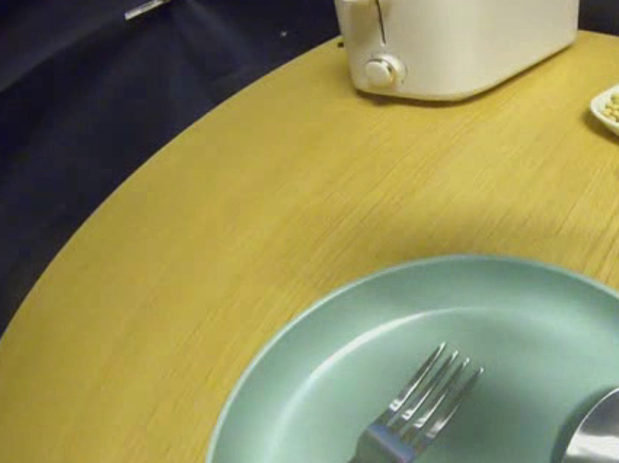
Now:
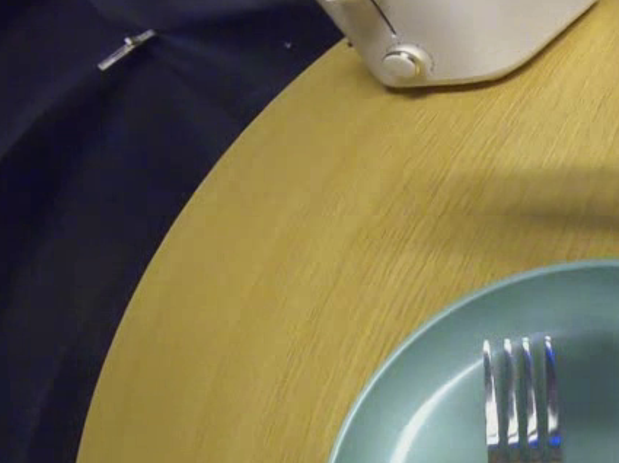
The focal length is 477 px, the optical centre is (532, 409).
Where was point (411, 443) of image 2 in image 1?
[303, 397]
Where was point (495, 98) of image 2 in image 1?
[449, 117]
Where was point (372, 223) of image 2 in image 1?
[309, 207]
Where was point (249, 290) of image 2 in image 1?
[183, 249]
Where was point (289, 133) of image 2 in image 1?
[258, 114]
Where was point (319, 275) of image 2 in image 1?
[250, 245]
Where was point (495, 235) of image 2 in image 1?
[414, 233]
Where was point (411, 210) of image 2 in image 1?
[346, 201]
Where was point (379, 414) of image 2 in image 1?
[277, 363]
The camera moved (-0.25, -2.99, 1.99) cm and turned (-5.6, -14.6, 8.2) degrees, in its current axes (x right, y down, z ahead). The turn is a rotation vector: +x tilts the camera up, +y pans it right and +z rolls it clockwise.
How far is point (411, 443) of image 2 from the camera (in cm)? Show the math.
Match in image 1: (303, 397)
Lens distortion: too large to triangulate
Depth ≈ 18.2 cm
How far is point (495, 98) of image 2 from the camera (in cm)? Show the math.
Match in image 1: (449, 117)
Lens distortion: too large to triangulate
Depth ≈ 24.5 cm
